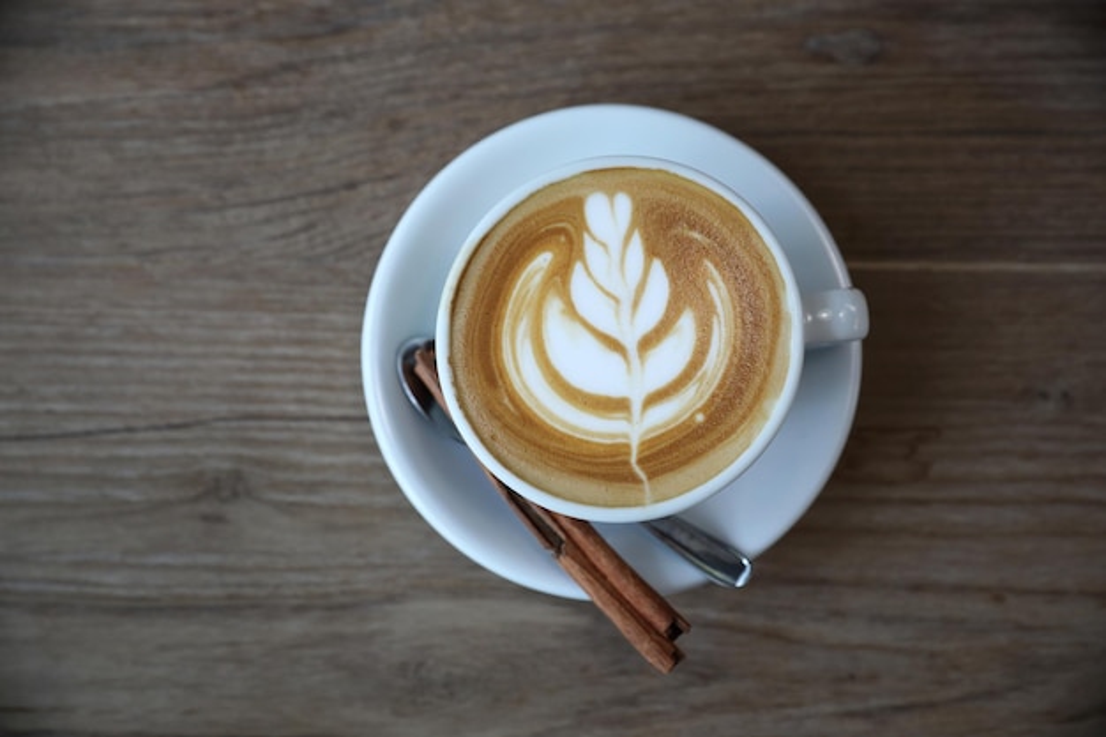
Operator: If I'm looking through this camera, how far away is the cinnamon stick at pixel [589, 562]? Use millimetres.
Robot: Roughly 455 millimetres.
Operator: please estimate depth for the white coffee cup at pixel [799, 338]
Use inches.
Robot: Roughly 16.8 inches.
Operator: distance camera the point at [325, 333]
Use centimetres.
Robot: Roughly 51.3 centimetres.
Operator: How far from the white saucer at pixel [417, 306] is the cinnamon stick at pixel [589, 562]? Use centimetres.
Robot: Roughly 9.6 centimetres.
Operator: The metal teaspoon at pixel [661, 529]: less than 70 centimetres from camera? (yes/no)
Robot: Yes.
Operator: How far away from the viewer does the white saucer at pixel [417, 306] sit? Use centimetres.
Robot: Roughly 46.9 centimetres.
